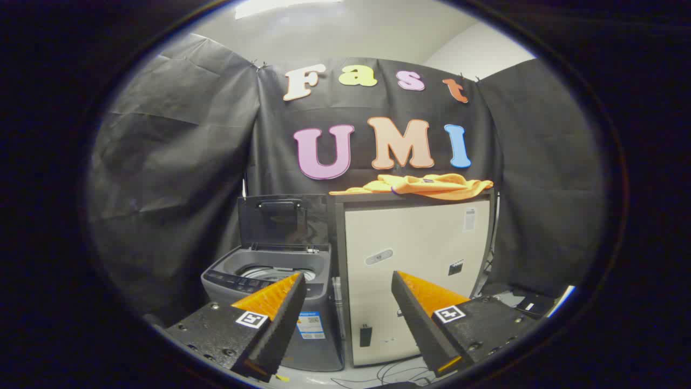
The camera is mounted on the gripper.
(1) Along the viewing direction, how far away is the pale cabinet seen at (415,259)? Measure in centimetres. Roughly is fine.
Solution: 33 centimetres.
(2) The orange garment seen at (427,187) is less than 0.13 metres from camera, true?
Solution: No.
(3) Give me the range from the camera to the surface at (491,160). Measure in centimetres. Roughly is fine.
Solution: 82 centimetres.
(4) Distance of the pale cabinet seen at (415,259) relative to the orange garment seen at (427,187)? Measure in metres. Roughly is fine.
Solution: 0.17 metres.
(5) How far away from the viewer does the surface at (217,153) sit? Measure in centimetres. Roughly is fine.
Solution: 54 centimetres.
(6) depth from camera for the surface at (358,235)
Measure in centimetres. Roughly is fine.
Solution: 31 centimetres.
